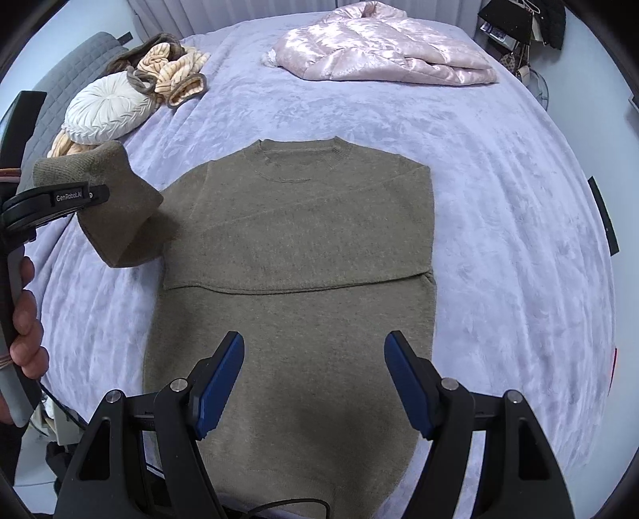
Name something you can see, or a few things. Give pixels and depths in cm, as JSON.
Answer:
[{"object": "olive-brown knit sweater", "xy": [304, 248], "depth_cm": 32.0}, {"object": "lilac bedspread", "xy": [499, 200], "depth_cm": 30.0}]

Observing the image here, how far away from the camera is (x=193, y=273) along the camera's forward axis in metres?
0.331

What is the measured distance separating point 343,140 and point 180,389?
0.394m

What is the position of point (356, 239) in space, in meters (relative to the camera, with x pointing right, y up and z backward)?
(0.058, 0.042, -0.313)

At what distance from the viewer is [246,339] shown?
0.291 m

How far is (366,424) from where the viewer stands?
9.41 inches

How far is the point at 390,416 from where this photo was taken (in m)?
0.239

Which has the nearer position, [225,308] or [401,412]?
[401,412]

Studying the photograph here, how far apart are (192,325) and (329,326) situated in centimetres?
18.9

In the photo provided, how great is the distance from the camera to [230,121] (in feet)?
1.413

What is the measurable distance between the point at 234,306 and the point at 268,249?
0.293 feet

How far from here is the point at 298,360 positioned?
0.901ft

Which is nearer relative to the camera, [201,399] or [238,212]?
[201,399]

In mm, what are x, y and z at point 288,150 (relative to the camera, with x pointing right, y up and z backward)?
(-39, 201, -372)

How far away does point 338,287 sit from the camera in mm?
298

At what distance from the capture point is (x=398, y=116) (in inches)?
14.48

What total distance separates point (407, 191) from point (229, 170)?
0.946 feet

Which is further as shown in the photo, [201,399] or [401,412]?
[401,412]
